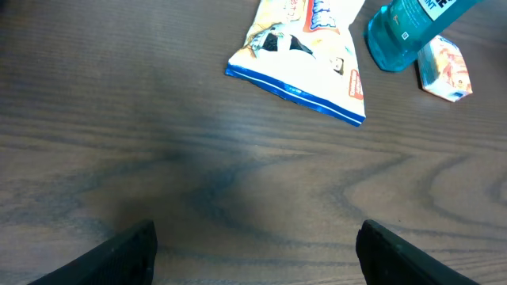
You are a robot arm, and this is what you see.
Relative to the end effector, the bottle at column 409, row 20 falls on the right.
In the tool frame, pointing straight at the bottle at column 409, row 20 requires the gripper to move up.
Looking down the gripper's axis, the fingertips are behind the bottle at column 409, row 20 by 22 cm.
